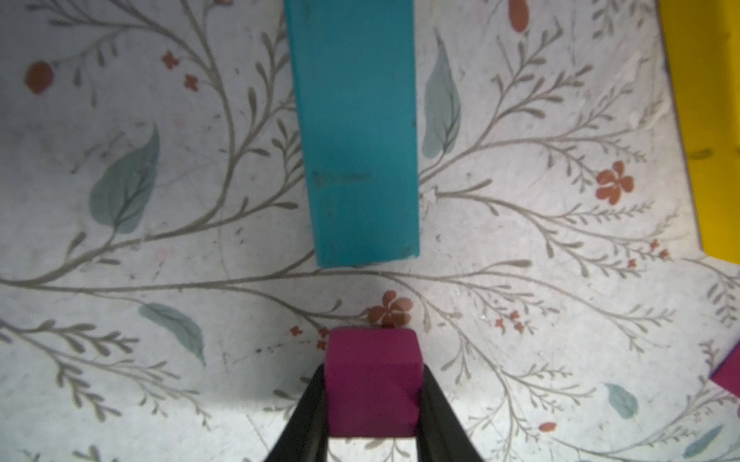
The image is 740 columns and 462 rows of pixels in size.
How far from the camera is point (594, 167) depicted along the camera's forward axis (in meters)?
0.09

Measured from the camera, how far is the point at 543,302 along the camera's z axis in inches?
3.80

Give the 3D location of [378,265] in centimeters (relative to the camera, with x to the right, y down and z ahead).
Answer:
(0.3, 1.1, 8.6)

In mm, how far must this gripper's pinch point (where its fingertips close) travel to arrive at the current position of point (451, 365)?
31

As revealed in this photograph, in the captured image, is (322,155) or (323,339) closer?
(322,155)

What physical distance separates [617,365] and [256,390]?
5.74 inches

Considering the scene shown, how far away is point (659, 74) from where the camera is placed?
8.0 cm

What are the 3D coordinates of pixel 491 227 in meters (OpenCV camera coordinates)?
(0.041, -0.001, 0.087)

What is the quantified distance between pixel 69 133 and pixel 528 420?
7.21 inches

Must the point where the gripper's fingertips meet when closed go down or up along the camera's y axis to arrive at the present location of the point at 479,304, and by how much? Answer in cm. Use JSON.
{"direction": "up", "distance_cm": 2.5}

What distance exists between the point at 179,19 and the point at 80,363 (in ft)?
0.34

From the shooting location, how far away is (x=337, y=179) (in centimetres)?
6.4

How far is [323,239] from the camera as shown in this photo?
0.220ft

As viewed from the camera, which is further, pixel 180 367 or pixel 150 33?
pixel 180 367

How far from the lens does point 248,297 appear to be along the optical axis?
0.08 m

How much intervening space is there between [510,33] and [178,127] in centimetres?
9.6

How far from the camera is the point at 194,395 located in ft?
0.30

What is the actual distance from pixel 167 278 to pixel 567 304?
0.14m

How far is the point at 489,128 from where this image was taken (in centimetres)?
7.9

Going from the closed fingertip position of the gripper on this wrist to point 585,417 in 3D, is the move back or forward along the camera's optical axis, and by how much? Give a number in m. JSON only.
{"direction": "forward", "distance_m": 0.019}

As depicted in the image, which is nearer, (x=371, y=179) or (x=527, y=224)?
(x=371, y=179)

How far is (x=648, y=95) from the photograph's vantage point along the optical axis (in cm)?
8.2

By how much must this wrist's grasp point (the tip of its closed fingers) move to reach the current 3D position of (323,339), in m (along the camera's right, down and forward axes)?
(-0.016, -0.015, -0.004)

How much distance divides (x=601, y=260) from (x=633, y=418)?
3.18 inches

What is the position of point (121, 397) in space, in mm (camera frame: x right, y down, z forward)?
(-85, 53, 88)
